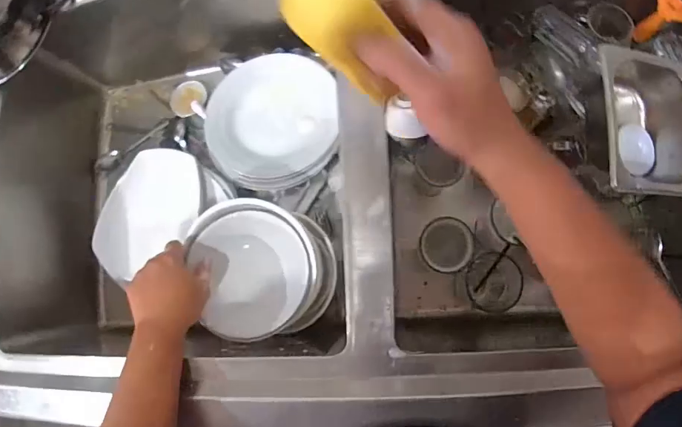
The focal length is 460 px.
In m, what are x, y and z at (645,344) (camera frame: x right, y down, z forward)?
(0.218, 0.080, 0.263)

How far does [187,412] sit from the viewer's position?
47.2cm

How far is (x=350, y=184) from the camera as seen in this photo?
0.473m

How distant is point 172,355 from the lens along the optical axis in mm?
434

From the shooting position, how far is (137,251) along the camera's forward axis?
2.305 feet

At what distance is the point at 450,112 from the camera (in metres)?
0.275

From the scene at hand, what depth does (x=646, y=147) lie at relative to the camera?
54.4 centimetres

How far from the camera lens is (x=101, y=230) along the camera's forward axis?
707mm

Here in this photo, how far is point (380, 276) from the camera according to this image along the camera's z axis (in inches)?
17.81

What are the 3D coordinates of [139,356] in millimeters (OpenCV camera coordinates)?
(-208, 139, 418)

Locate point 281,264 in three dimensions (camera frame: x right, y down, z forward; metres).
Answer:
(-0.079, 0.067, 0.602)

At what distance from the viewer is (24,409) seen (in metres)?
0.459
